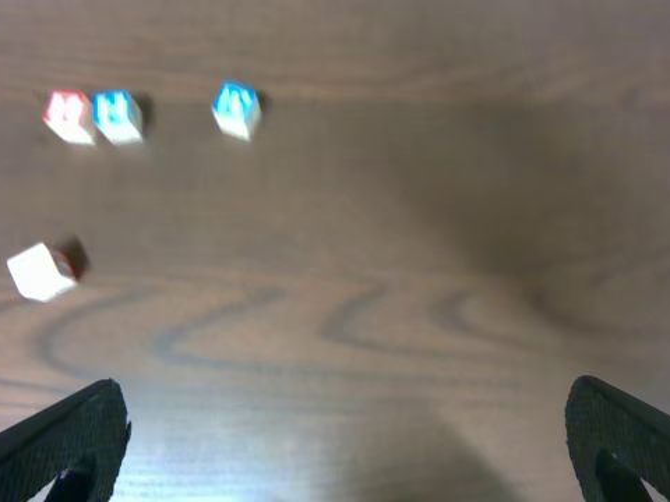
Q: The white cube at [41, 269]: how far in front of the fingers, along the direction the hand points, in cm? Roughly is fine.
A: Approximately 24 cm
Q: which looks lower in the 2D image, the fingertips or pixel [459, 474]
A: Pixel [459, 474]
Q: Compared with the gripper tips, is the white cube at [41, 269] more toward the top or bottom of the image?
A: Top
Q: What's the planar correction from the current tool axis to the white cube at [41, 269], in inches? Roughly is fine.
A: 9 in to the left; 4 in down
